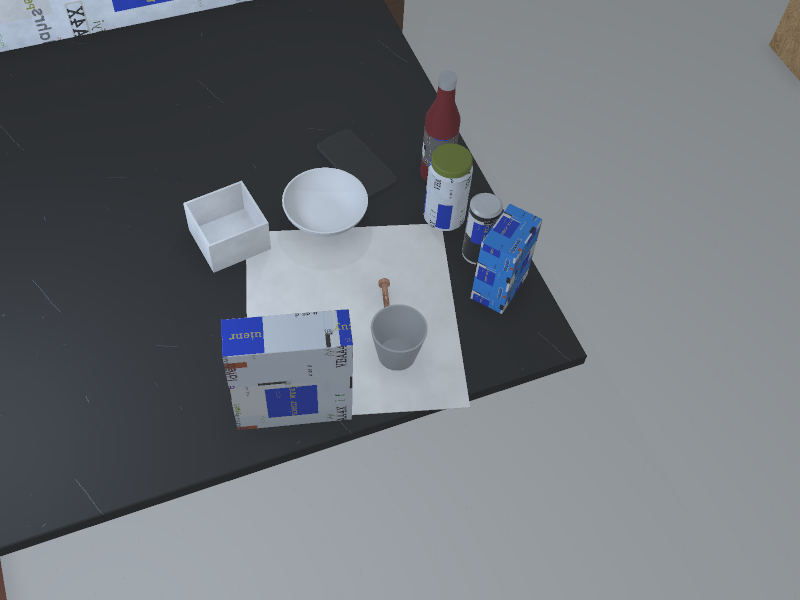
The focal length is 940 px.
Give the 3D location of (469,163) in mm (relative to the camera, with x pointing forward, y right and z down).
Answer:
(1536, 113, -222)

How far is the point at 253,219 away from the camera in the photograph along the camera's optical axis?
1622 millimetres

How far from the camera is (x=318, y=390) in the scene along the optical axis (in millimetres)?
1347

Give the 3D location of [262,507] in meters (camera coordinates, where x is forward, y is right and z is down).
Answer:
(2.125, -0.310, 0.468)

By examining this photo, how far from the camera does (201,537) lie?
208.0 cm

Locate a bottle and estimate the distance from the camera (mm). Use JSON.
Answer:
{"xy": [441, 120], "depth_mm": 1586}

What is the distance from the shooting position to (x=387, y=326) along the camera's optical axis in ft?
4.89

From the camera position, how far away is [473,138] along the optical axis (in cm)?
279.7

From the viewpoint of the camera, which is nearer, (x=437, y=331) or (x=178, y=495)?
(x=178, y=495)

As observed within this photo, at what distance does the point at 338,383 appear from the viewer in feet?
4.39

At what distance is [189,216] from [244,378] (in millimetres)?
391

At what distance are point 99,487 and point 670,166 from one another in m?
1.99

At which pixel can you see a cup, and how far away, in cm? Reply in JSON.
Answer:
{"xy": [398, 335], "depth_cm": 151.2}

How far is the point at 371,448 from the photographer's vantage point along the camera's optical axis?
7.283 feet

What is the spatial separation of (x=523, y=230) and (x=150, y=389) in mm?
626

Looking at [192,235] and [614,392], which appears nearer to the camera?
[192,235]

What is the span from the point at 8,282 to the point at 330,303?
529 mm

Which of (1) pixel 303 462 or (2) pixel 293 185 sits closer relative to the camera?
(2) pixel 293 185

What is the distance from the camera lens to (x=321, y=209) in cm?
165.8
